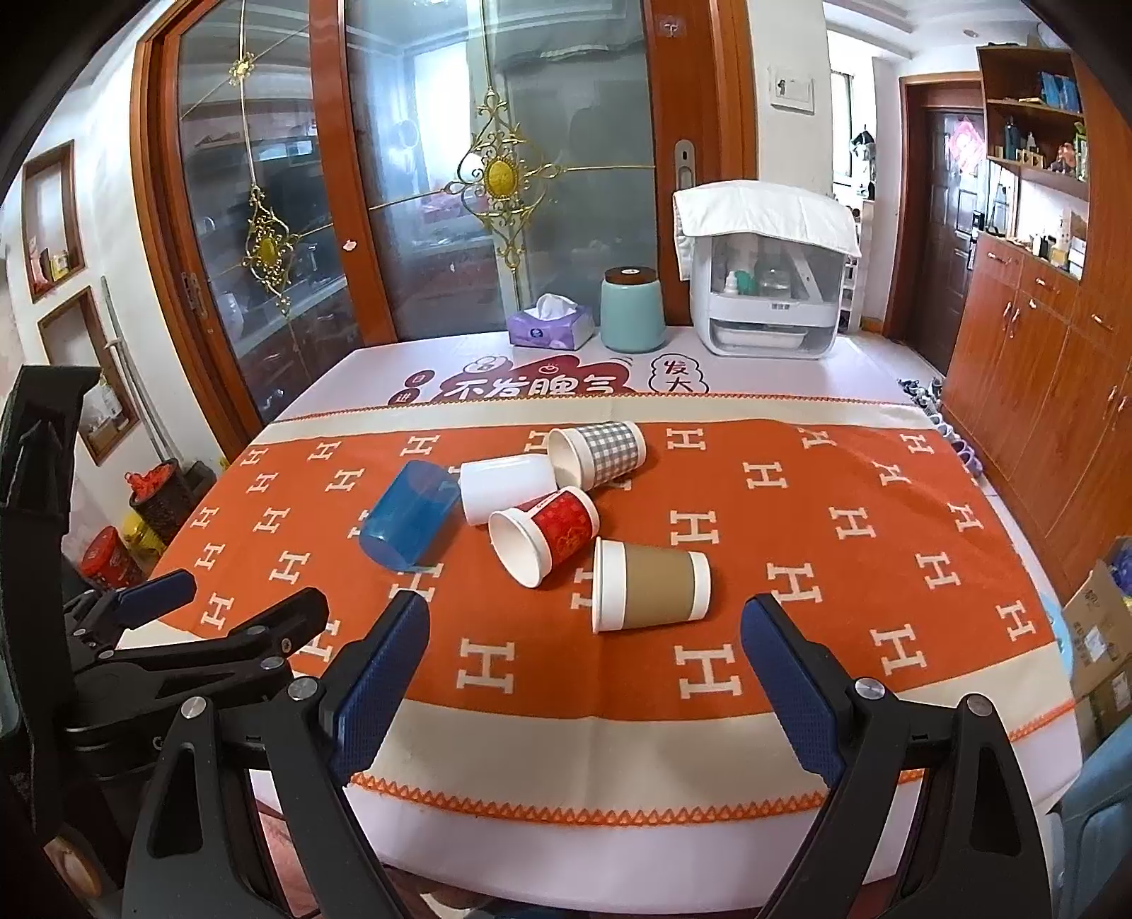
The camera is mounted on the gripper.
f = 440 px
Operator: how long is the red paper cup located at (540, 534) actually, not in the image
Answer in inches. Answer in JSON.
Robot: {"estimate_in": 4.0}
Operator: Which is farther out, the red paper cup located at (540, 534) or the white cup located at (501, 483)? Answer in JSON.
Robot: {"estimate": "white cup"}
Operator: How far away does the blue plastic cup located at (407, 518) sit from the point where this was shot (inches)? Answer in JSON.
Robot: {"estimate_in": 15.5}
Operator: From this photo, how wide is the red paper cup located at (540, 534) (inches)? Answer in JSON.
Robot: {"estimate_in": 2.3}
